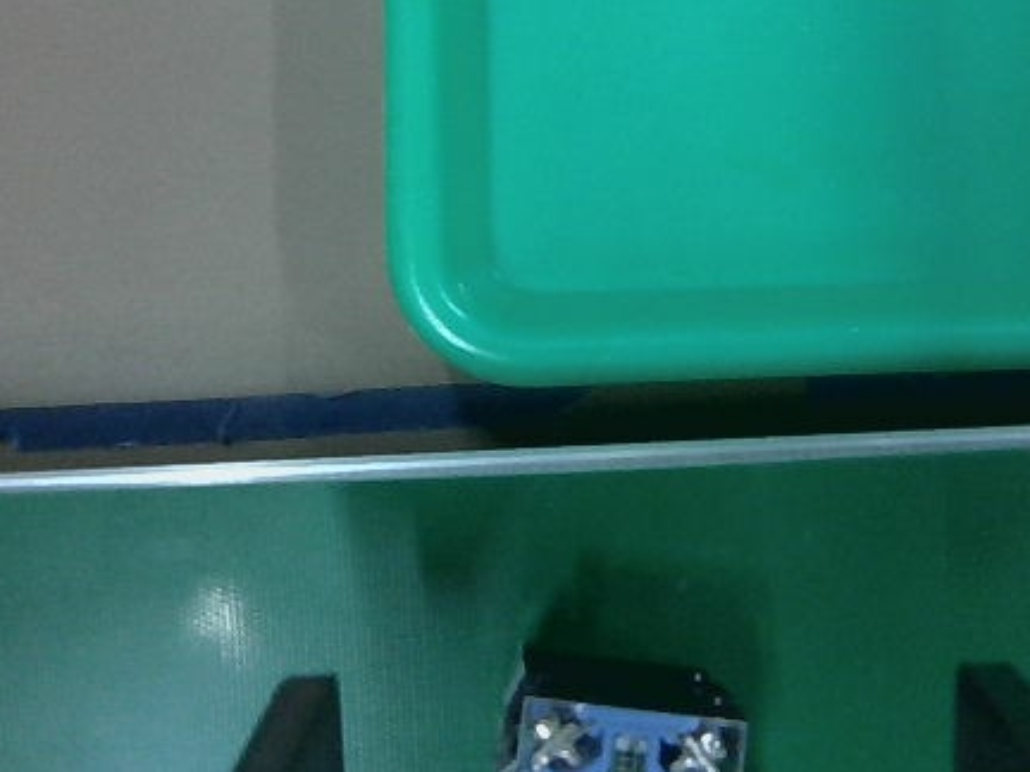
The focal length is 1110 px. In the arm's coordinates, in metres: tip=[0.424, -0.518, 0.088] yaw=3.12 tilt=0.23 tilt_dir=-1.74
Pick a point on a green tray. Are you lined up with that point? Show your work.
Green tray: at (830, 51)
Going straight down, the gripper lands at: (629, 676)
Offset right in the picture ≈ 0.056 m
Offset up in the picture ≈ 0.126 m
Picture right, in the arm's axes = (cos(yaw), sin(yaw)) = (cos(3.12), sin(3.12)) = (-1.000, 0.022)
Picture up, in the arm's axes = (-sin(yaw), cos(yaw)) = (-0.022, -1.000)
Move = offset right * picture right + offset up * picture up = 0.056 * (-1.000, 0.022) + 0.126 * (-0.022, -1.000) = (-0.059, -0.125) m
Target = tip + move = (0.424, -0.518) + (-0.059, -0.125) = (0.365, -0.643) m
Distance to move = sqrt((-0.059)^2 + (-0.125)^2) = 0.138 m
Lined up (within 0.02 m)? 0.138 >= 0.02, so no
